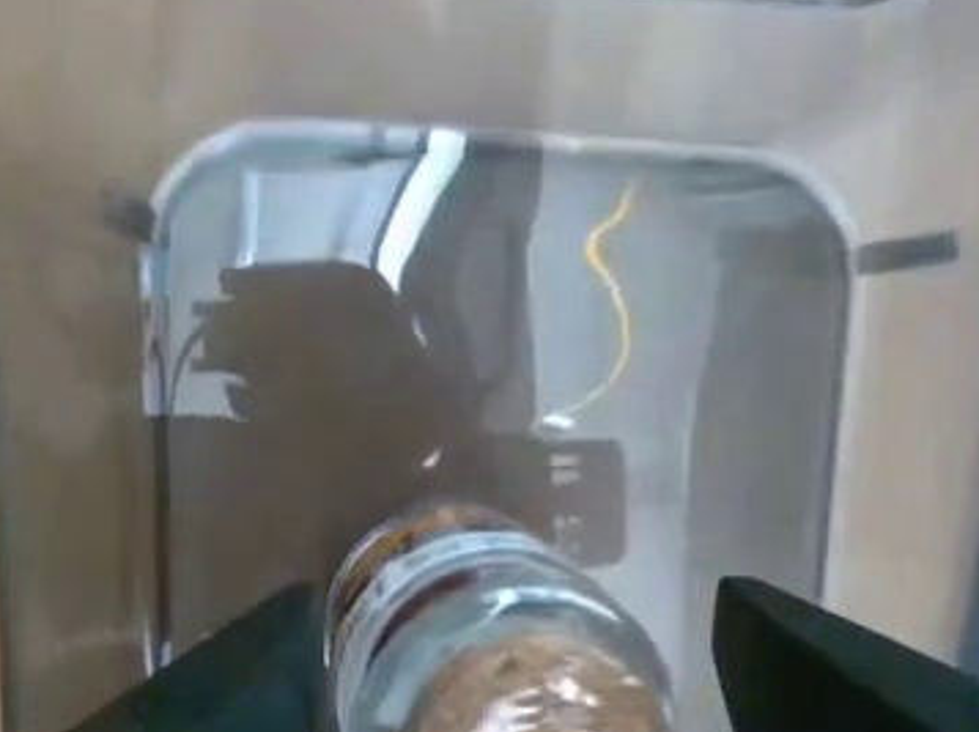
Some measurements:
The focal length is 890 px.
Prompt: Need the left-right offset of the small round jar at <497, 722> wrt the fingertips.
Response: left 0.3 cm

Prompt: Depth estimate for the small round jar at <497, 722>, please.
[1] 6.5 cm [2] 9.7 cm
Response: 2

